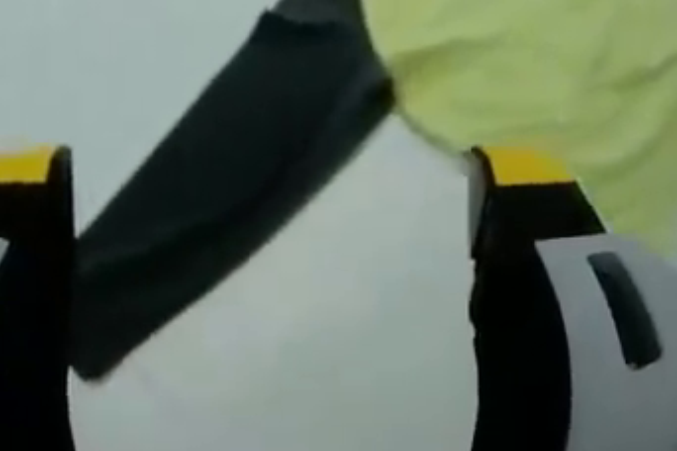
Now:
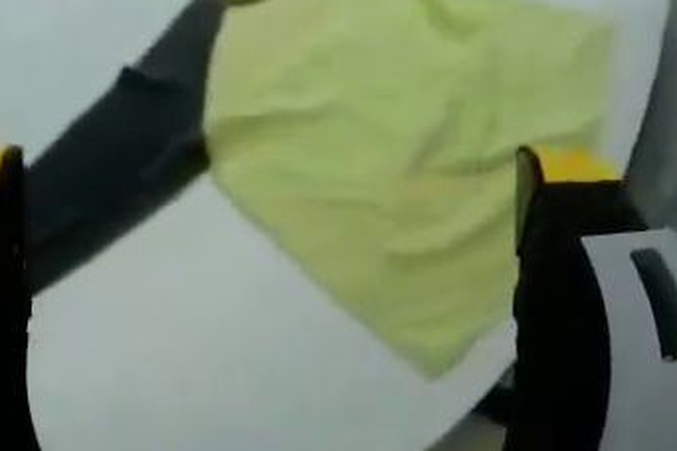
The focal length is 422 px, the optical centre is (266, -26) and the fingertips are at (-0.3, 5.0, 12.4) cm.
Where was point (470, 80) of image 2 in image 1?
[615, 2]
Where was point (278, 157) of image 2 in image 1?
[466, 87]
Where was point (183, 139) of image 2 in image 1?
[367, 77]
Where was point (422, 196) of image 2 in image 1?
[602, 113]
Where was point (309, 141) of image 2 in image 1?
[490, 70]
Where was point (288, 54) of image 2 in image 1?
out of view
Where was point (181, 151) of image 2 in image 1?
[370, 89]
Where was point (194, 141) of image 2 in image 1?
[381, 78]
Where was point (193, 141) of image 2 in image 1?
[379, 78]
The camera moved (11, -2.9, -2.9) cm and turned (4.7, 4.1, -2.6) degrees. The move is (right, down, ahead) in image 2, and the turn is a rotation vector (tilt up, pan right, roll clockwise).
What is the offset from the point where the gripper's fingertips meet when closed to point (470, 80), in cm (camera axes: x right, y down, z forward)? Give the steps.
In image 1: (615, 2)
Lens distortion: too large to triangulate
Depth ≈ 32.0 cm
Right of the camera ≈ 17.3 cm
Down from the camera ≈ 9.0 cm
From the fingertips = (right, down, depth) - fingertips = (17.3, 9.0, 32.0) - (-0.3, 5.0, 12.4) = (17.6, 4.0, 19.6) cm
Between the fingers? no
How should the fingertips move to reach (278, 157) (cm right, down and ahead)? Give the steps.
In image 1: (466, 87)
Lens distortion: too large to triangulate
Depth ≈ 29.8 cm
Right of the camera ≈ 0.9 cm
Down from the camera ≈ 13.9 cm
From the fingertips = (right, down, depth) - fingertips = (0.9, 13.9, 29.8) - (-0.3, 5.0, 12.4) = (1.2, 8.9, 17.4) cm
Between the fingers? no
